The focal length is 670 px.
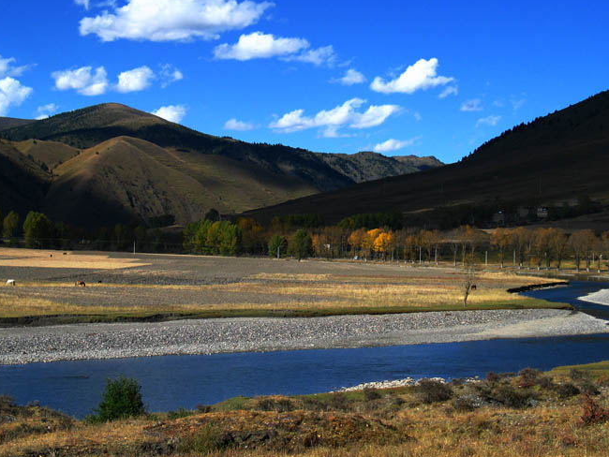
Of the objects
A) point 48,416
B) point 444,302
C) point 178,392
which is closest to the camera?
point 48,416

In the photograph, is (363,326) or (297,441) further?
(363,326)

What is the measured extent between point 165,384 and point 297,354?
1048 cm

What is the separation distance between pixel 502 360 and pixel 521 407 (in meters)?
15.3

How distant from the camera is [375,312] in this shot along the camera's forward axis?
5746cm

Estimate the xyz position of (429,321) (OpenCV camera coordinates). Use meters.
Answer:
(9.93, 7.41, 52.98)

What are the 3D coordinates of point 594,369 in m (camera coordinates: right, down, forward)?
(13.12, 6.39, 30.26)

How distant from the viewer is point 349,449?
14437 millimetres

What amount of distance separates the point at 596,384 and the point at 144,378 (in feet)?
62.2

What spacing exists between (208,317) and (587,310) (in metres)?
37.0

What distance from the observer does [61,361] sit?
34.1 metres

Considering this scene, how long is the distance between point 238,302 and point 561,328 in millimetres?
28706

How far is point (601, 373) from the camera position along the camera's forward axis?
2871 cm

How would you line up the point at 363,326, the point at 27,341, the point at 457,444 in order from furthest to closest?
1. the point at 363,326
2. the point at 27,341
3. the point at 457,444

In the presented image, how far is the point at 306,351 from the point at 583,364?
1489 cm

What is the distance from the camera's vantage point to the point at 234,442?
48.9ft

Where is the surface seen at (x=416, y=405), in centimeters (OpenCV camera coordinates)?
(379, 601, 2258)

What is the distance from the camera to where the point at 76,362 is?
34.0 m

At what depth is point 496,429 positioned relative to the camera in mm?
16568

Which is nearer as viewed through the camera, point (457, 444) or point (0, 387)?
point (457, 444)

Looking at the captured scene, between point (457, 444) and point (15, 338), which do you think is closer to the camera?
point (457, 444)

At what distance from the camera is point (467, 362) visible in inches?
1401

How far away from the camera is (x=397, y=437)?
50.4ft
